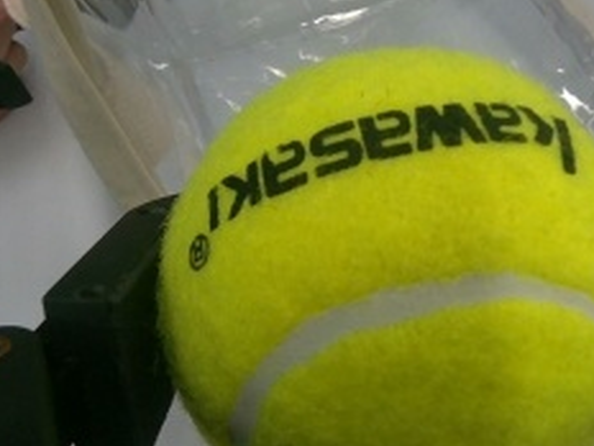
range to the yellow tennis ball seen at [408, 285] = 5.6 centimetres
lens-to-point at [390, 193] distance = 5.8 centimetres
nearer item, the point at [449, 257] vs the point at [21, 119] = the point at [449, 257]
